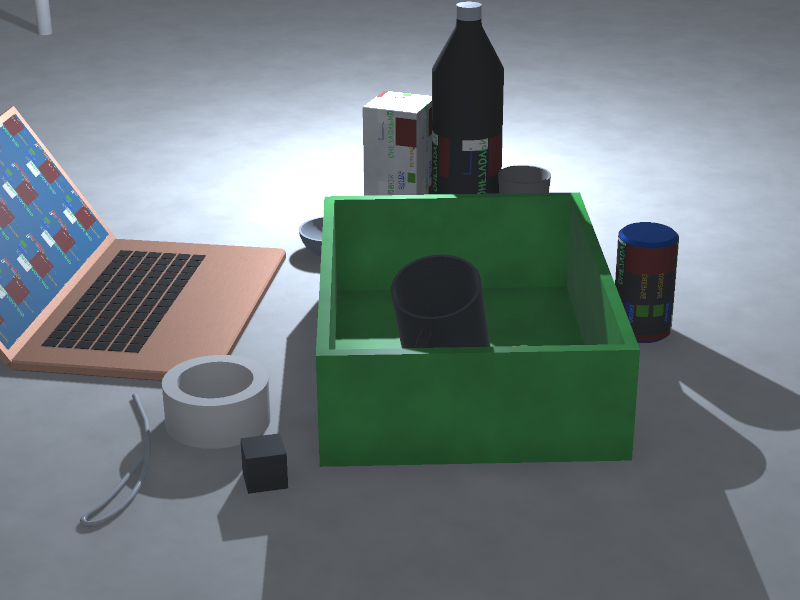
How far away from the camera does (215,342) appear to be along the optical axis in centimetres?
158.9

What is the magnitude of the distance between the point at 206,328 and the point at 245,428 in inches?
9.30

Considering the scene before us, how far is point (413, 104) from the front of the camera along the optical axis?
1783 millimetres

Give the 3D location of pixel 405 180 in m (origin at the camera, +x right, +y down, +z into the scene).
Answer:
(0.007, -0.149, 1.797)

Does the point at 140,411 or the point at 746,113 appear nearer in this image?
the point at 140,411

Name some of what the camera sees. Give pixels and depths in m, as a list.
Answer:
- block (264, 463): 1.329 m

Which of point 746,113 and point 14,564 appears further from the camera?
point 746,113

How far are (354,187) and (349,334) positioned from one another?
1.527 ft

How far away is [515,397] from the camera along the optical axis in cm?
135.3

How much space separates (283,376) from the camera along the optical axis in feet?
5.061

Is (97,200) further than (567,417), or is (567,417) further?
(97,200)

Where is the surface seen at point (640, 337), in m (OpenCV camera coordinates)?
(0.267, 0.042, 1.600)

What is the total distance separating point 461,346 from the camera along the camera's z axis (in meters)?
1.390

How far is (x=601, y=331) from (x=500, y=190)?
0.350 metres

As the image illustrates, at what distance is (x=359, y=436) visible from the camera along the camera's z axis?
1.366 meters

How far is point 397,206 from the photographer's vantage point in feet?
5.524

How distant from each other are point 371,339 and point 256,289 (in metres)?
0.180

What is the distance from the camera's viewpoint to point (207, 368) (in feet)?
4.832
